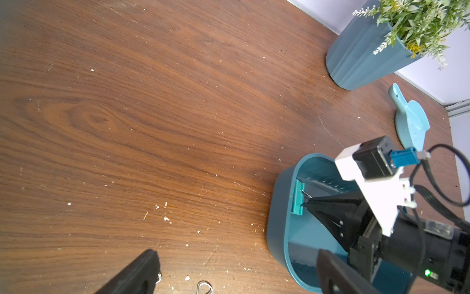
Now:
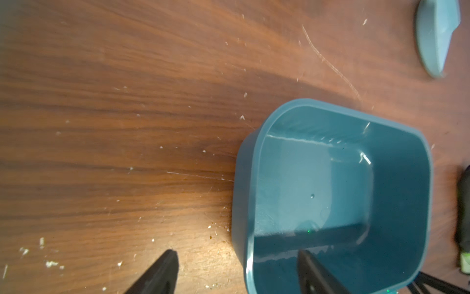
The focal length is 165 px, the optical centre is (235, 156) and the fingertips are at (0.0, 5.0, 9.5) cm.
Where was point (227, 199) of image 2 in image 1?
[265, 209]
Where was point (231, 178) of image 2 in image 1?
[269, 195]
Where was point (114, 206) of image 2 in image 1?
[204, 195]
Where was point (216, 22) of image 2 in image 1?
[271, 108]
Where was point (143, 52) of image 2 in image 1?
[234, 117]
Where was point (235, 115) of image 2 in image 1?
[275, 157]
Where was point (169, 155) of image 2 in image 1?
[237, 173]
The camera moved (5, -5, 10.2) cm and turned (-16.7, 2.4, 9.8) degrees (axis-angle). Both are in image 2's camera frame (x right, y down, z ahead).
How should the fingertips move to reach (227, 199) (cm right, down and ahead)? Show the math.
Same point in image 1: (265, 209)
Lens distortion: small
Corrected for the turn = (265, 209) rotated by (16.7, -2.4, -9.8) degrees = (261, 154)
Shift in y = 154 - 199 = -45 px
Pixels from centre = 154 - 156 = -2 px
Depth = (focal length × move down - pixels from centre × move ahead) / shift = (165 × (-5) - (-2) × 10.2) / (-45) = (-825 - (-20.4)) / (-45) = -804.6 / (-45) = 17.9 cm
Right of the camera ≈ -0.8 cm
Down from the camera ≈ 4.3 cm
Offset = (right, down, depth) - fingertips = (-0.8, 4.3, 17.9) - (0.0, 5.0, 9.5) = (-0.8, -0.7, 8.4) cm
Between the fingers? no
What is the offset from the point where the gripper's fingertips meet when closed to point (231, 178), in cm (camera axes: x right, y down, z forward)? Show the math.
Same point in image 1: (269, 195)
Lens distortion: small
Corrected for the turn = (269, 195) rotated by (16.7, -2.4, -9.8) degrees = (263, 141)
Shift in y = 141 - 178 = -37 px
Pixels from centre = 141 - 156 = -15 px
Depth = (focal length × move down - pixels from centre × move ahead) / shift = (165 × (-5) - (-15) × 10.2) / (-37) = (-825 - (-153)) / (-37) = -672 / (-37) = 18.2 cm
Right of the camera ≈ -0.4 cm
Down from the camera ≈ 2.2 cm
Offset = (right, down, depth) - fingertips = (-0.4, 2.2, 18.2) - (0.0, 5.0, 9.5) = (-0.4, -2.8, 8.7) cm
Between the fingers? no
